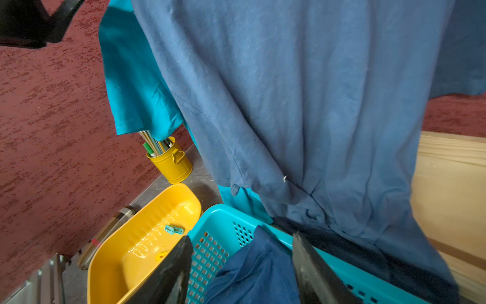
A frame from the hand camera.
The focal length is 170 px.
With respect to the gripper tips, the lateral displacement of the teal plastic clothespin is 166 millimeters to the left.
The teal plastic clothespin lies ahead of the gripper tips, along the gripper axis, by 220 millimeters.
